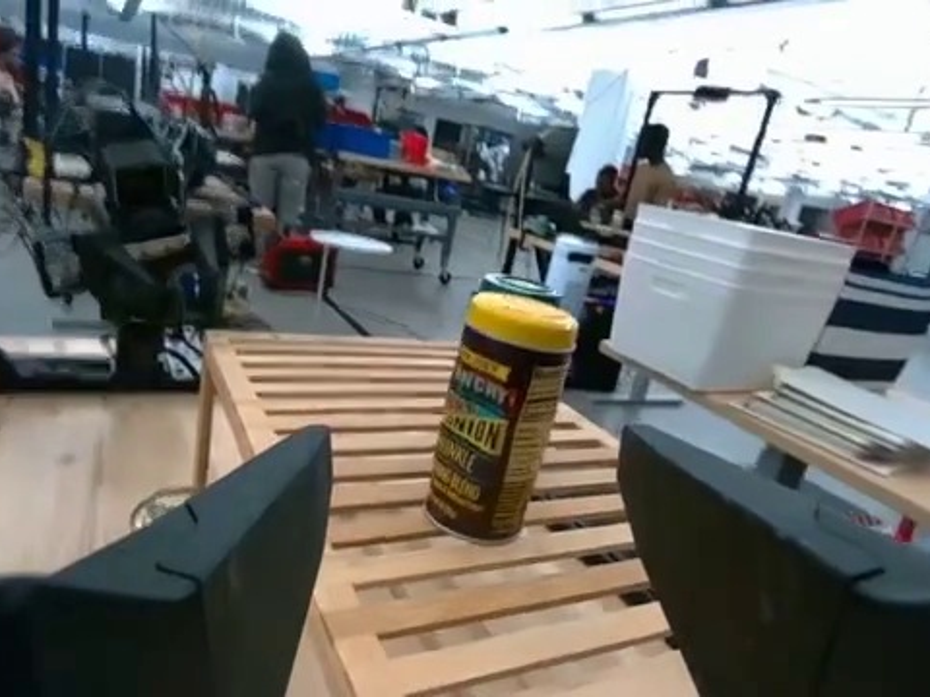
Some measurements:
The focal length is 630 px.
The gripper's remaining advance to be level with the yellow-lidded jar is 14.5 cm.
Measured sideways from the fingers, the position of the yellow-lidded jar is 2.5 cm right.
